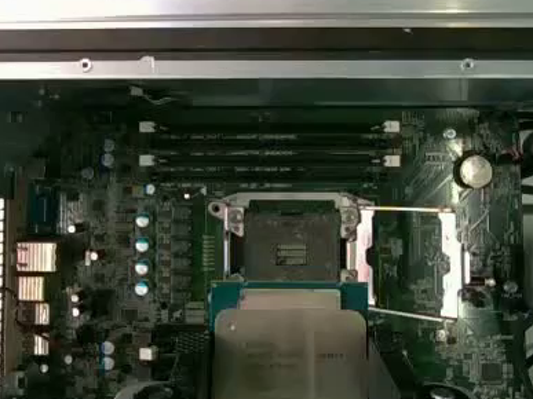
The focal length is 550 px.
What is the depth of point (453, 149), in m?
0.340
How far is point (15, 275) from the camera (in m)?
0.314
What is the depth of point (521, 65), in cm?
19.4
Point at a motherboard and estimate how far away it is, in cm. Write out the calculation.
Position in the image: (159, 201)
Edges: (18, 252), (521, 259)
Size in the image = √((521 − 18)² + (259 − 252)²) = 503 px
Physical size ≈ 30.0 cm
Depth = focal length × physical size ÷ size in the image = 550 × 30.0 ÷ 503 = 32.8 cm
